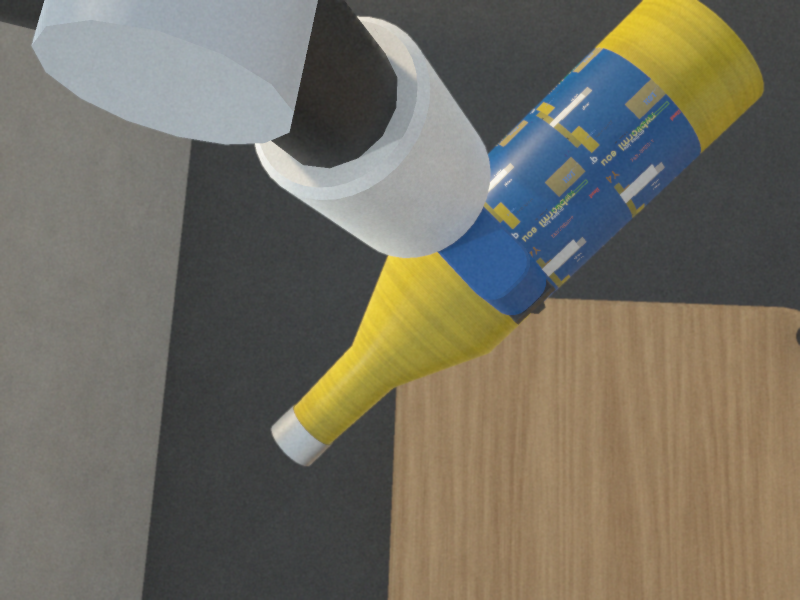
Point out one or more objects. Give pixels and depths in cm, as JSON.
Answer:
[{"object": "bottle", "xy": [547, 201], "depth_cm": 36.8}]

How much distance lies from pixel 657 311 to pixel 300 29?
0.653m

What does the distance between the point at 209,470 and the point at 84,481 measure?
28.0 centimetres

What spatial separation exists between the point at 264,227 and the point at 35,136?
51.6cm

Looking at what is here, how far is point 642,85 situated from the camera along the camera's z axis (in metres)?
0.360

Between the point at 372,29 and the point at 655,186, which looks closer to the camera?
the point at 372,29

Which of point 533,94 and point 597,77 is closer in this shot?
point 597,77

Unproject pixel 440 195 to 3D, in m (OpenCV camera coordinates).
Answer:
(0.014, -0.035, 0.263)

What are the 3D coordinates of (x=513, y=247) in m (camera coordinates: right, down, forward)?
(0.043, -0.020, 0.291)

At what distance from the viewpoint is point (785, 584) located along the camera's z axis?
27.96 inches

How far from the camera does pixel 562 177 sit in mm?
366

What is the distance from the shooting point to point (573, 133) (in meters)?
0.366

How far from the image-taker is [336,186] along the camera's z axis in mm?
235

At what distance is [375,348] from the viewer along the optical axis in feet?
1.312

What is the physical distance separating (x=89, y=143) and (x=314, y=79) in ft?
2.526

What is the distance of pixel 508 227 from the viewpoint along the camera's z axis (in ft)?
1.216

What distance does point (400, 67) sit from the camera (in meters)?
0.236

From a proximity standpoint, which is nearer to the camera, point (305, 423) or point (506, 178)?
point (506, 178)
